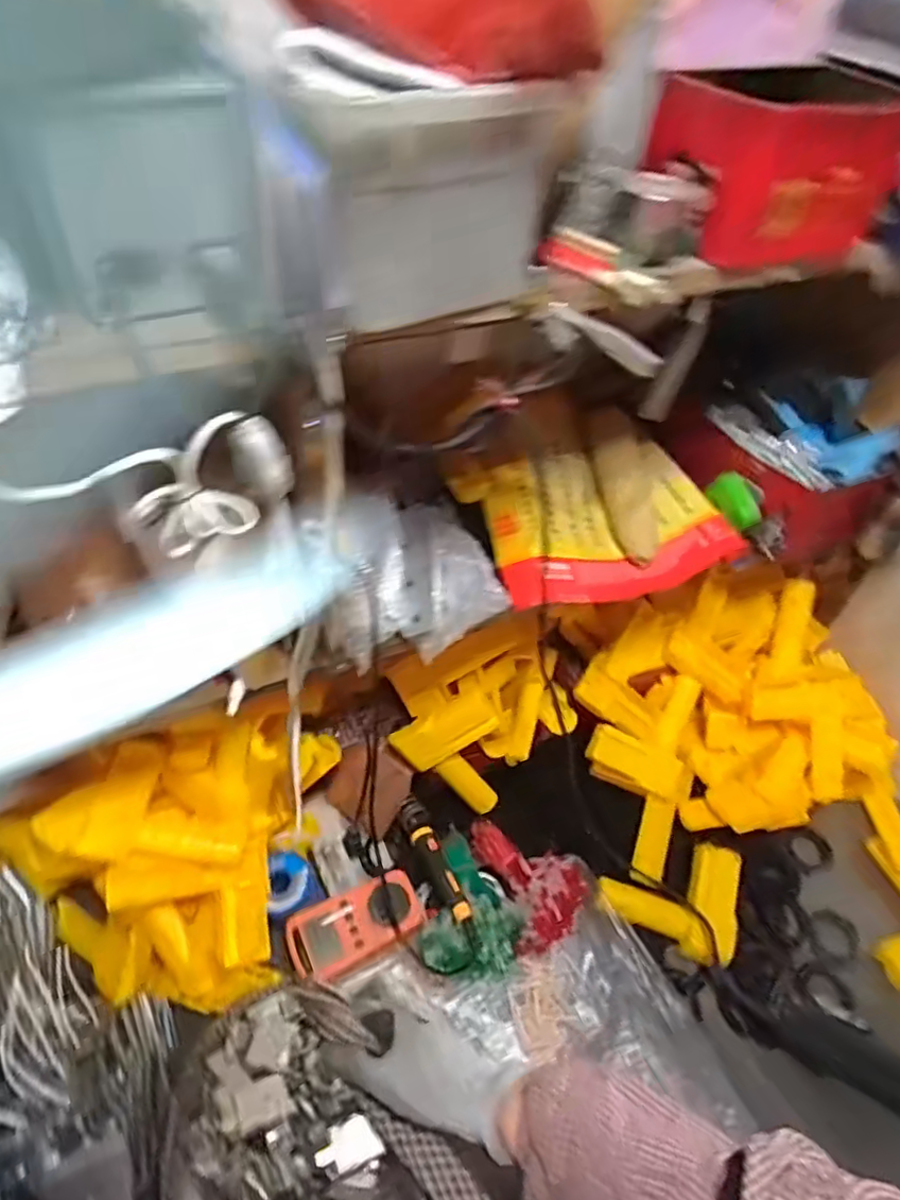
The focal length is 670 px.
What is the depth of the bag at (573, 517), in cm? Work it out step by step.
Edge pixels: (496, 567), (742, 537)
Physical size ≈ 24.6 cm
Size in the image = √((742 − 496)² + (567 − 537)²) = 248 px
Distance from the camera = focal length × physical size / size in the image = 670 × 24.6 / 248 = 66.5 cm
